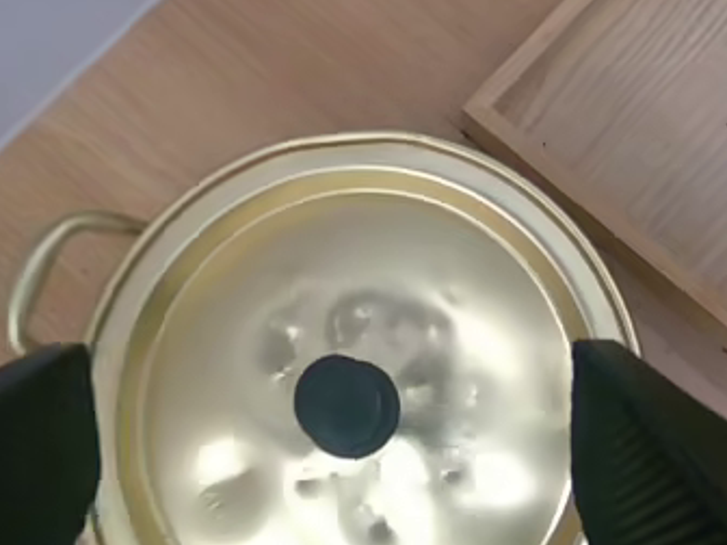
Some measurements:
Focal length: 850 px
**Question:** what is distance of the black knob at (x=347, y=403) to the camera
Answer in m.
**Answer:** 0.220

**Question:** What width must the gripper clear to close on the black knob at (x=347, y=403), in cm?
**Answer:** 3.0

